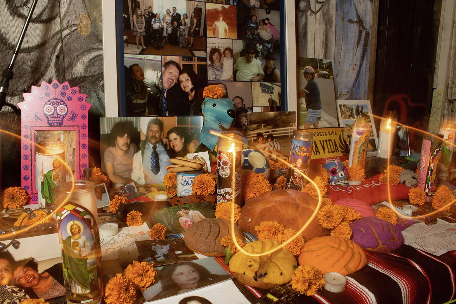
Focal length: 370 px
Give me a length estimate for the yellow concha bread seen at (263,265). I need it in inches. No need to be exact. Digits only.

5

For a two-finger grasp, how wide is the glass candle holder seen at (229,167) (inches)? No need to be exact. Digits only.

2

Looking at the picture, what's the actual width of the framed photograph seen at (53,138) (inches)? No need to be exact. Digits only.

7

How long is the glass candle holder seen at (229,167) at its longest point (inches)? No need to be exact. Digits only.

7

